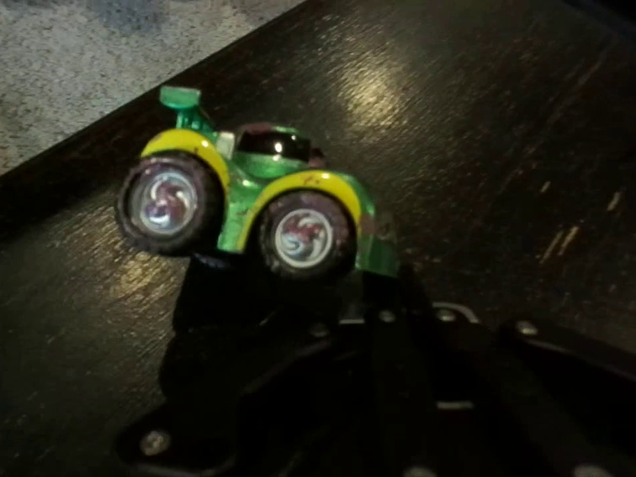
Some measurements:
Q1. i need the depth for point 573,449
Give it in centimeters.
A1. 7.5

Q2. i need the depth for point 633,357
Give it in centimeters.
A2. 11.2

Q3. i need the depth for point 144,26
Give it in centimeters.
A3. 82.2

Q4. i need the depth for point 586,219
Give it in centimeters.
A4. 24.1

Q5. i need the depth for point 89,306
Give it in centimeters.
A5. 17.2

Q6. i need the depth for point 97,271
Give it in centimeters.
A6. 17.9

